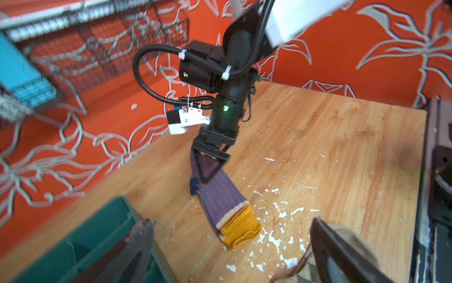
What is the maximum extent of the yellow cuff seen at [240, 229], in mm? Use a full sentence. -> In real life, the yellow cuff seen at [240, 229] is about 80 millimeters long.
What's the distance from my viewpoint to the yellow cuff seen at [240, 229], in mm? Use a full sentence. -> Looking through the camera, the yellow cuff seen at [240, 229] is about 333 millimeters away.
